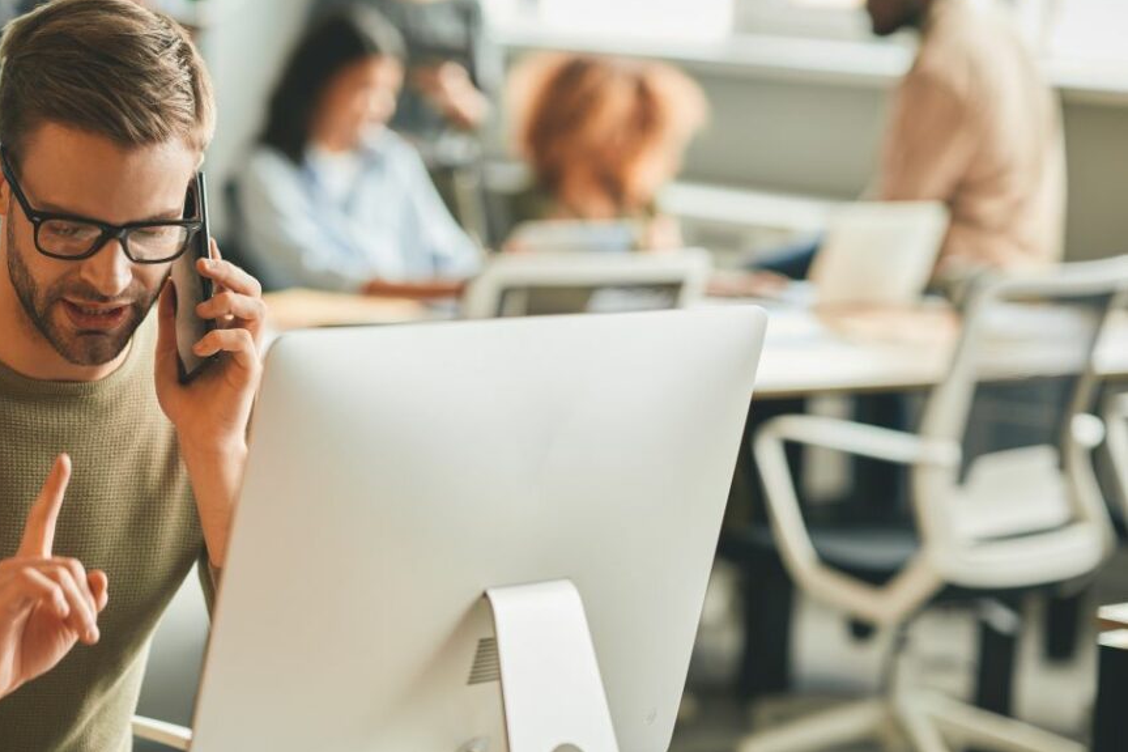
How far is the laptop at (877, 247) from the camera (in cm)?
408.6
